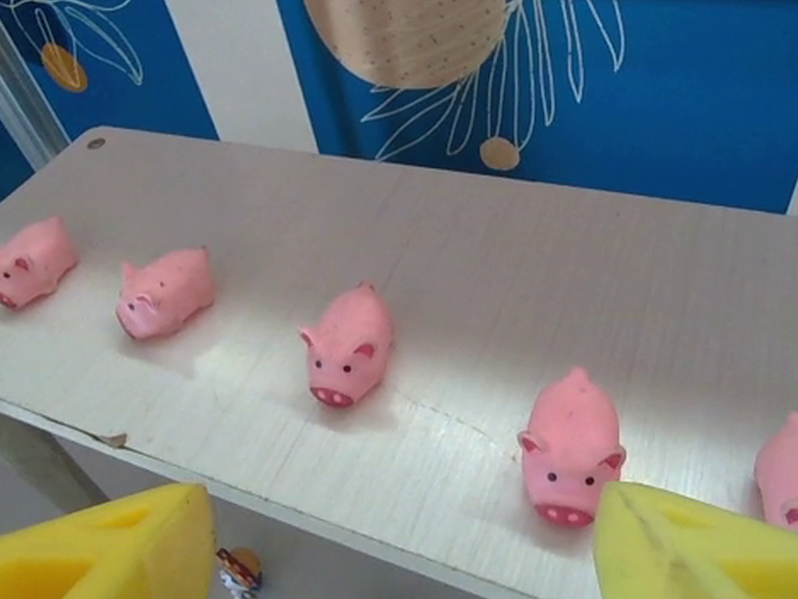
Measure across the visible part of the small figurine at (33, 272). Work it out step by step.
Physical size ~ 3.3 cm
Edges: (16, 235), (44, 295)
Size in the image = sqrt((44 - 16)**2 + (295 - 235)**2) = 66 px
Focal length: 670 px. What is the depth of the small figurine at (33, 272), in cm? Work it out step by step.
Distance from the camera = focal length * physical size / size in the image = 670 * 3.3 / 66 = 33.5 cm
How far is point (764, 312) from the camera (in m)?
0.263
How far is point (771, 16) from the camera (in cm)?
41.4
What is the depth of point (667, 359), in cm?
25.5
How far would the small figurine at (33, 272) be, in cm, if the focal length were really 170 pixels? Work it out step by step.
Distance from the camera = focal length * physical size / size in the image = 170 * 3.3 / 66 = 8.5 cm
